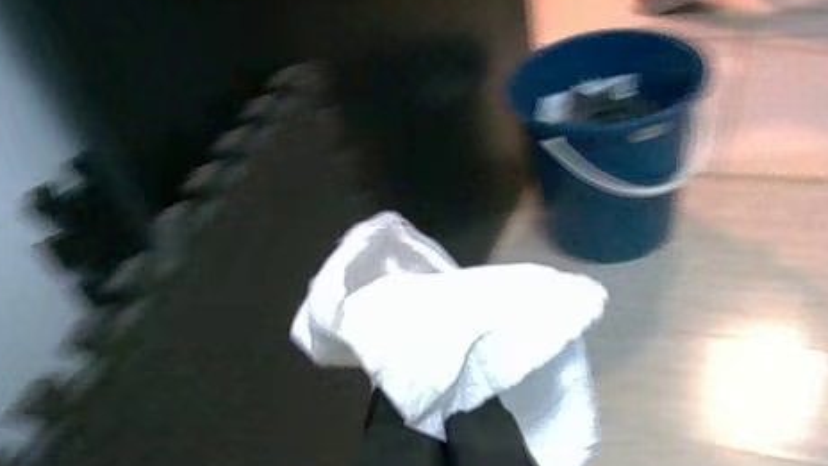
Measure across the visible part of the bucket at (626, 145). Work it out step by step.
Actual size ≈ 26.4 cm
Opposite edges: (531, 148), (703, 144)
Size in pixels = √((703 - 531)² + (148 - 144)²) = 172 px
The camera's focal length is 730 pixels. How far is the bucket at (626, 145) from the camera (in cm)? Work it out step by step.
Distance from the camera = focal length × actual size / size in pixels = 730 × 26.4 / 172 = 112.0 cm
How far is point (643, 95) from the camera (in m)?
1.154
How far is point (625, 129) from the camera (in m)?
0.963
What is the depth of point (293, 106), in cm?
64.1
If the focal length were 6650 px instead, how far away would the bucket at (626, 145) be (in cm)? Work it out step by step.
Distance from the camera = focal length × actual size / size in pixels = 6650 × 26.4 / 172 = 1020.7 cm
